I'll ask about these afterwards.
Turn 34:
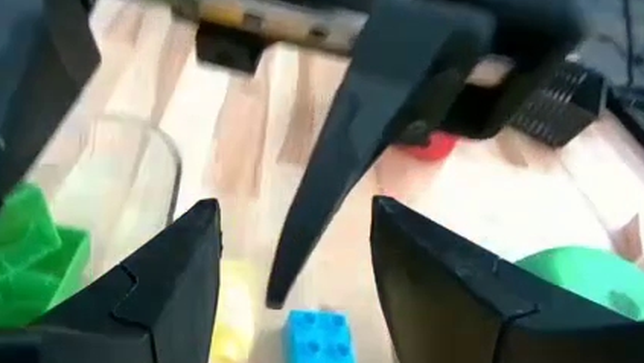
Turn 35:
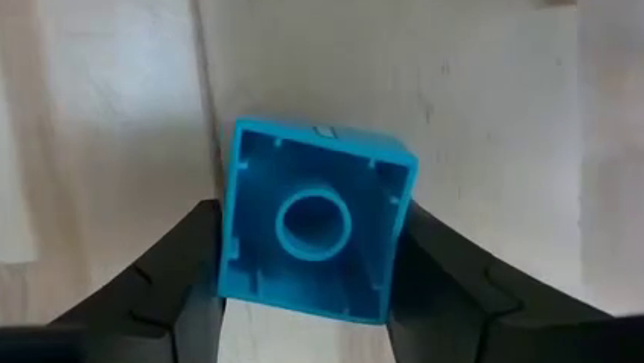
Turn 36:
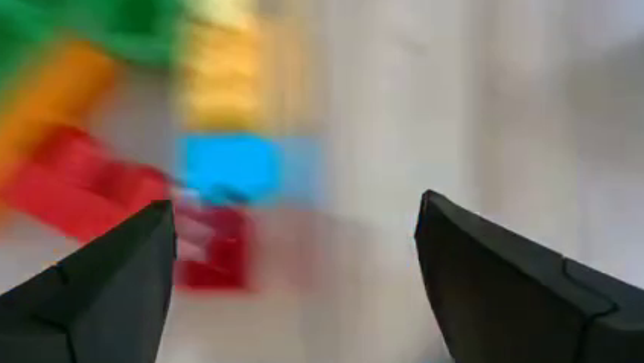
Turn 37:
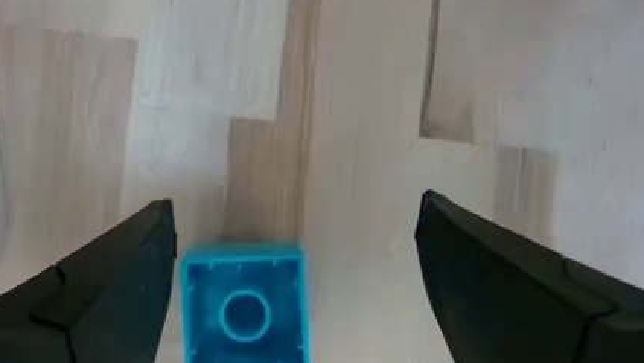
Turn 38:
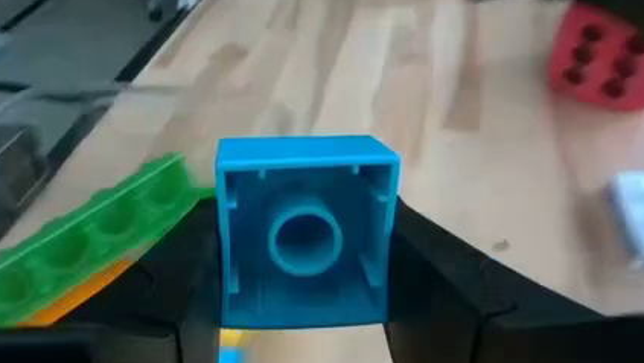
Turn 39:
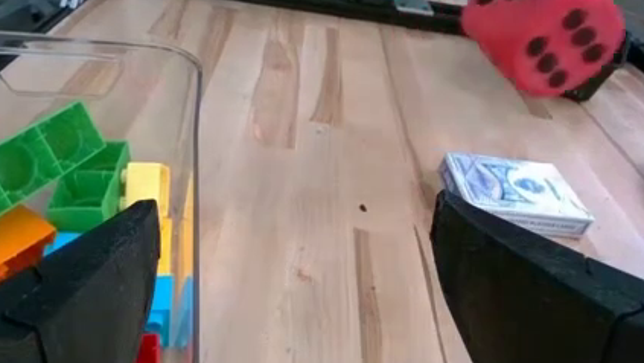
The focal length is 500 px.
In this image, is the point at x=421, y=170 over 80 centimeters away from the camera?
no
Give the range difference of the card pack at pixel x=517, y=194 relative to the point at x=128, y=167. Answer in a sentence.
My estimate is 10.4 centimeters.
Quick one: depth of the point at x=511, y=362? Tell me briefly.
Looks like 8.6 centimeters.
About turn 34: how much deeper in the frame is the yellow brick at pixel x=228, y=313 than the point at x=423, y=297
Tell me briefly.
Roughly 20.4 centimeters.
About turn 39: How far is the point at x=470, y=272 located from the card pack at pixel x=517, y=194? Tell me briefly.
Looks like 31.1 centimeters.
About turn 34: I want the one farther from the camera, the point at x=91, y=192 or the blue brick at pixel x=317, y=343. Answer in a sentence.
That's the point at x=91, y=192.
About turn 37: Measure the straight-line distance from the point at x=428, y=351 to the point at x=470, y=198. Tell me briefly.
Looks like 4.8 centimeters.
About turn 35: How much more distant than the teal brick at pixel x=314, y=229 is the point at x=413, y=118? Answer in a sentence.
It's 2.2 centimeters farther away.
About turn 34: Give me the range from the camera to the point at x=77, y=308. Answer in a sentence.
It's about 6.1 centimeters away.
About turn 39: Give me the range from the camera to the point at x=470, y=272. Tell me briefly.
Estimated at 9.5 centimeters.
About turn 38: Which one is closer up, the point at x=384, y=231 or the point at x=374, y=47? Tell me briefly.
The point at x=384, y=231.
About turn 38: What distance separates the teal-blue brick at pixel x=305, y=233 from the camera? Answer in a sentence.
That's 9.9 centimeters.
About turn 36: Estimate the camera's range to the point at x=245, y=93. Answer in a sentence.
It's roughly 19.2 centimeters from the lens.
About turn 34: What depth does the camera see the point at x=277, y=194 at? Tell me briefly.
Approximately 37.3 centimeters.
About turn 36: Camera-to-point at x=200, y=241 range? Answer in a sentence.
I'd say 19.1 centimeters.
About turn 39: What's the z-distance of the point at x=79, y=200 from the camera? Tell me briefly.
Close to 26.5 centimeters.
